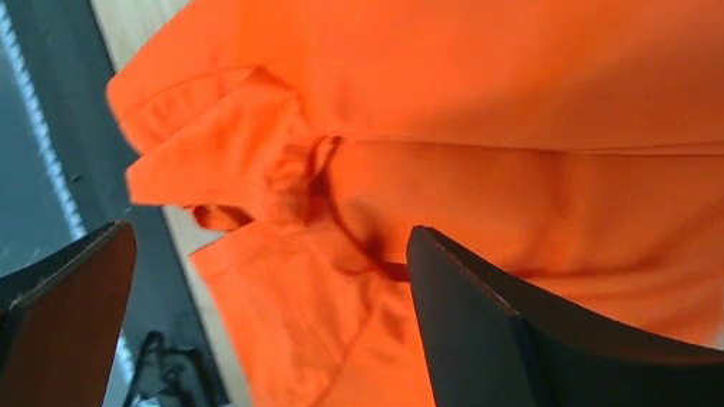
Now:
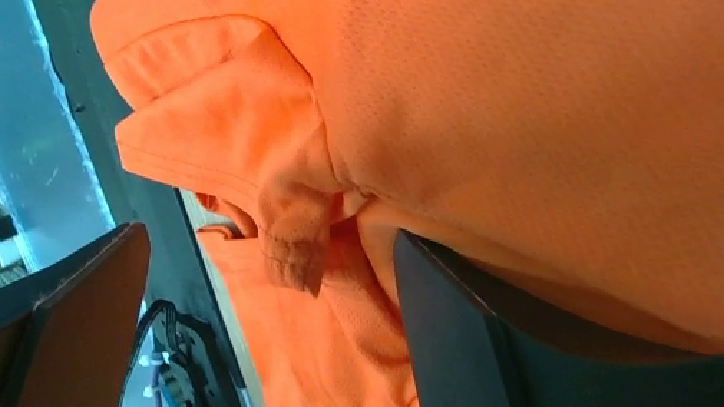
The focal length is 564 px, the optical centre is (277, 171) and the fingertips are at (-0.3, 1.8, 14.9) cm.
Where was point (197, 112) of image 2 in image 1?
[201, 136]
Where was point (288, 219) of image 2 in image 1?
[283, 175]
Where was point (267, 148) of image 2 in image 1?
[257, 149]
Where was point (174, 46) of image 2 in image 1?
[180, 98]
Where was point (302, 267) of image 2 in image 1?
[293, 205]
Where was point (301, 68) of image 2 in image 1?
[283, 84]
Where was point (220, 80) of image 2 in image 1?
[221, 107]
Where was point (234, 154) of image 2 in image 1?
[230, 163]
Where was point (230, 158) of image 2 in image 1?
[226, 168]
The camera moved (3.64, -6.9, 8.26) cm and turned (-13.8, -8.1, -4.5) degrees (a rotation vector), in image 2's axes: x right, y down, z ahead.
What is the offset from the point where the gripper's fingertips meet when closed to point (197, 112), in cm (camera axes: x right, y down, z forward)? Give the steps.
Same point in image 1: (201, 136)
Lens distortion: small
With the camera's turn undone = (201, 136) rotated by (13.8, 8.1, 4.5) degrees = (288, -7)
Disparity in y = -7 - 112 = -119 px
Pixels from centre = -7 - 171 = -178 px
Depth = (focal length * move down - pixels from centre * move ahead) / disparity = (564 * (-6.9) - (-178) * 8.26) / (-119) = (-3891.6 - (-1470.28)) / (-119) = -2421.32 / (-119) = 20.3 cm
Right of the camera = (x - centre x) * depth / focal length = (197 - 277) * 20.3 / 564 = -2.9 cm
Down from the camera = (y - centre y) * depth / focal length = (112 - 171) * 20.3 / 564 = -2.1 cm
From the fingertips = (right, down, depth) - fingertips = (-2.9, -2.1, 20.3) - (-0.3, 1.8, 14.9) = (-2.6, -3.9, 5.4) cm
Would closing now pinch that exact spot? no
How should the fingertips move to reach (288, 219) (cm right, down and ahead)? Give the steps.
Same point in image 1: (283, 175)
Lens distortion: small
With the camera's turn undone = (283, 175) rotated by (13.8, 8.1, 4.5) degrees = (370, 40)
Disparity in y = 40 - 219 = -179 px
Pixels from centre = 40 - 171 = -131 px
Depth = (focal length * move down - pixels from centre * move ahead) / disparity = (564 * (-6.9) - (-131) * 8.26) / (-179) = (-3891.6 - (-1082.06)) / (-179) = -2809.54 / (-179) = 15.7 cm
Right of the camera = (x - centre x) * depth / focal length = (288 - 277) * 15.7 / 564 = 0.3 cm
Down from the camera = (y - centre y) * depth / focal length = (219 - 171) * 15.7 / 564 = 1.3 cm
From the fingertips = (right, down, depth) - fingertips = (0.3, 1.3, 15.7) - (-0.3, 1.8, 14.9) = (0.6, -0.5, 0.8) cm
Would closing now pinch that exact spot? maybe
